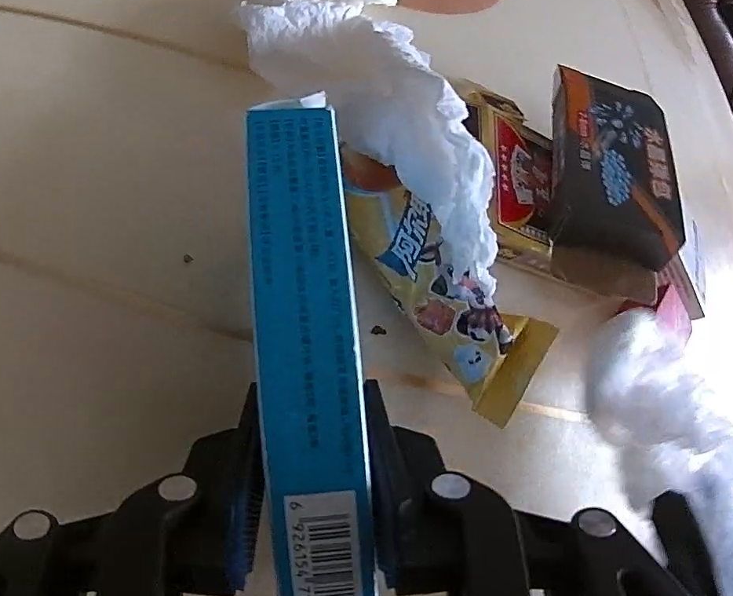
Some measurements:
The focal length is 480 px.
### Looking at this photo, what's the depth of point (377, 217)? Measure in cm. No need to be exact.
The camera depth at point (377, 217) is 15 centimeters.

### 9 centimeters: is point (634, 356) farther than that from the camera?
Yes

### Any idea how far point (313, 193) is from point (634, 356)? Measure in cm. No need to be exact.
Point (313, 193) and point (634, 356) are 13 centimeters apart.

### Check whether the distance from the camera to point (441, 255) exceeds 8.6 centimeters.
Yes

